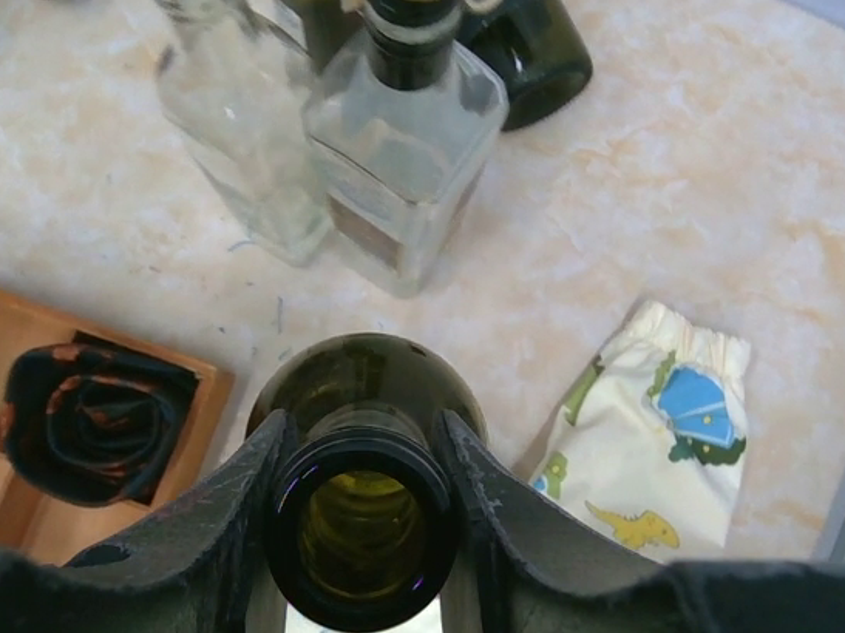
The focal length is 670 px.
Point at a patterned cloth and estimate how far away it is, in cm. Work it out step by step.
Pixel: (98, 400)
Opposite edges: (6, 395), (171, 450)
Span in pixels = sqrt((171 - 6)^2 + (450 - 395)^2) = 174 px
True span: about 9.3 cm
Depth = focal length * true span / span in pixels = 670 * 9.3 / 174 = 35.8 cm
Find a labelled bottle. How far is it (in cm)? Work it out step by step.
Pixel: (234, 76)
Opposite edges: (170, 119), (307, 95)
Span in pixels = sqrt((307 - 170)^2 + (119 - 95)^2) = 139 px
True span: about 5.6 cm
Depth = focal length * true span / span in pixels = 670 * 5.6 / 139 = 27.0 cm
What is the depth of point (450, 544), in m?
0.078
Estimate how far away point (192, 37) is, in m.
0.223
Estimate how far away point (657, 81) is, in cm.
47.1
